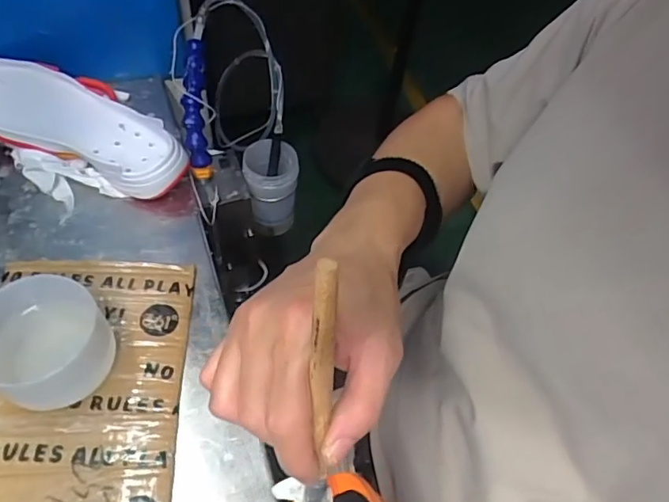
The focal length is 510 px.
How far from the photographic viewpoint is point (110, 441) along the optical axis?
0.41m

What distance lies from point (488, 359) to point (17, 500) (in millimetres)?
361

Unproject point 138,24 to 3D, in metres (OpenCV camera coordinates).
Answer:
(-0.230, -0.266, 0.600)

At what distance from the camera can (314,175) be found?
1715mm

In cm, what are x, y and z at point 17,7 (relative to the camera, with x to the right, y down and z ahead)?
(-33.8, -25.9, 54.4)

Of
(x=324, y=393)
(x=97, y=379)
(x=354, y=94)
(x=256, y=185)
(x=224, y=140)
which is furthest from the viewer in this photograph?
(x=354, y=94)

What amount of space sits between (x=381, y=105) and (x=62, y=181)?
1.25 metres

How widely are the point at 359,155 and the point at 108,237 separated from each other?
129.7 centimetres

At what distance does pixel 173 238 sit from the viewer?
53.8cm

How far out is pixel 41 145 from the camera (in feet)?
1.83

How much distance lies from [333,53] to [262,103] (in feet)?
1.21

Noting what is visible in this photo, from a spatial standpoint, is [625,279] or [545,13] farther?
[545,13]

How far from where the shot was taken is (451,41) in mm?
1550

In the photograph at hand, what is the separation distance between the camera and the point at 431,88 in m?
1.70

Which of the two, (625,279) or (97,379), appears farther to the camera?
(97,379)

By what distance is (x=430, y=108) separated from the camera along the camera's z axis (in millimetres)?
423

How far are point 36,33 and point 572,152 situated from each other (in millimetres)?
589

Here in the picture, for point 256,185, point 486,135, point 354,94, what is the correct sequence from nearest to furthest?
1. point 486,135
2. point 256,185
3. point 354,94

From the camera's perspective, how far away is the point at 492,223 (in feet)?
1.12

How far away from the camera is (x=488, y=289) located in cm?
33.9

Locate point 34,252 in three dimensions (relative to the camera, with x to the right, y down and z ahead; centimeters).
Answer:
(-30.1, 0.1, 51.2)

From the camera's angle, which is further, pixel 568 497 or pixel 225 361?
pixel 568 497

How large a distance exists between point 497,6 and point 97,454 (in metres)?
1.56
